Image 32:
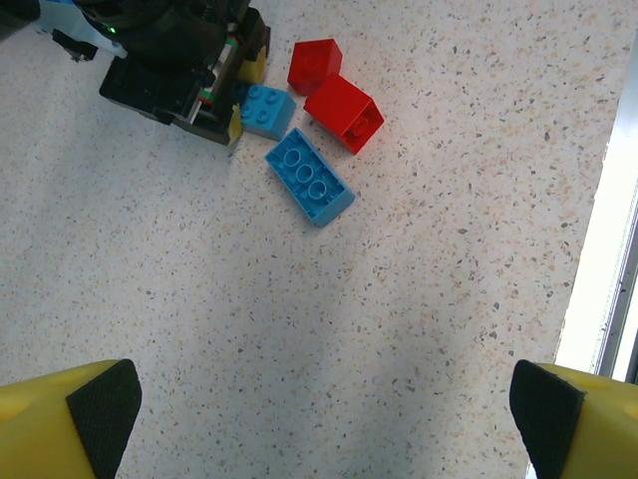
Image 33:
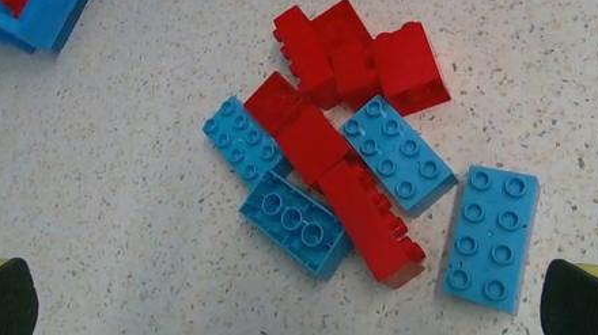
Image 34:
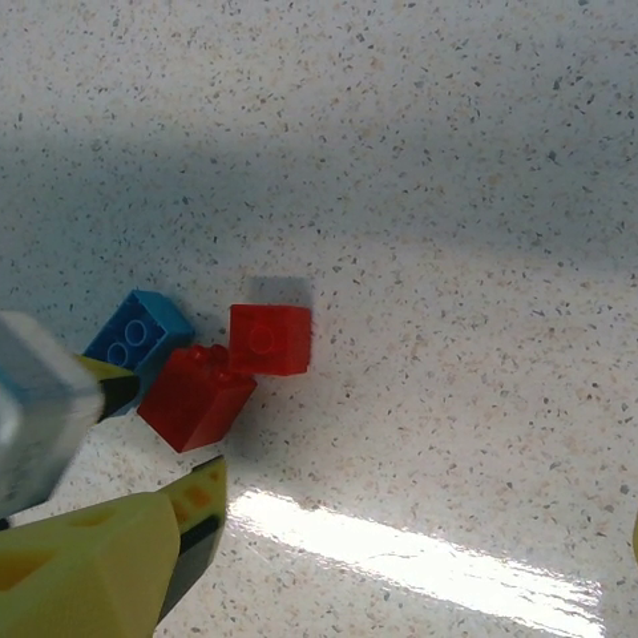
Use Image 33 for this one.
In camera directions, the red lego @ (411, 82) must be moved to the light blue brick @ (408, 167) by 3 mm to the left, 45 mm down and 7 mm back.
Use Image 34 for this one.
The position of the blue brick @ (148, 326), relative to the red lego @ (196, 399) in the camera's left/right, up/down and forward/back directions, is 32 mm to the left, 34 mm up and 20 mm forward.
